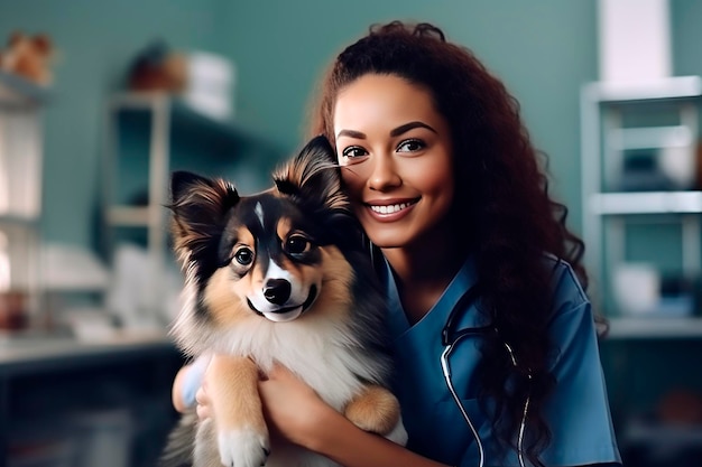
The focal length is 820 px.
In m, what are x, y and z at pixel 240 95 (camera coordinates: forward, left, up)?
(4.30, 0.58, 0.72)

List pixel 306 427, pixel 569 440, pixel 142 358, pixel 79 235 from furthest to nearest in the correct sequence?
pixel 79 235 > pixel 142 358 > pixel 569 440 > pixel 306 427

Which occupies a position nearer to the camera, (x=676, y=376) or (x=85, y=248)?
(x=85, y=248)

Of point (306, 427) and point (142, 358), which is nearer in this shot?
point (306, 427)

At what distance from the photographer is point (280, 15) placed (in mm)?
4293

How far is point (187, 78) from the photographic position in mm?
3205

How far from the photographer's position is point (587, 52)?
3.91 m

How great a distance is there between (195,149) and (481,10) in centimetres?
159

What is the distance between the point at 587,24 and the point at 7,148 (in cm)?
270

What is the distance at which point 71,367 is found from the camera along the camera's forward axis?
1875mm

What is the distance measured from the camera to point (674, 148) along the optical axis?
3404 mm

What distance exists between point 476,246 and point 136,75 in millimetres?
2402

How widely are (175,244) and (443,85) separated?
35cm

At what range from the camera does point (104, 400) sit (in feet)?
6.61

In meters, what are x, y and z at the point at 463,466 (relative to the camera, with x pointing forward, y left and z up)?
(0.93, -0.13, -0.26)

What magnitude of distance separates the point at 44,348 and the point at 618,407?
8.00ft

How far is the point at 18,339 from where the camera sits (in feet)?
7.41

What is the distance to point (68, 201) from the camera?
280 cm

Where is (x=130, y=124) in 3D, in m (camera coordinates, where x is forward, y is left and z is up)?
(3.12, 0.84, 0.41)

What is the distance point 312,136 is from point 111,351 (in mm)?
1248

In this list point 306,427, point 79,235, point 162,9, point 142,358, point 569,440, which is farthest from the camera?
point 162,9

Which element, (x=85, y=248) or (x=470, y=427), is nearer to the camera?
(x=470, y=427)

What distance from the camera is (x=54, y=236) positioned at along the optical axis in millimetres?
2705
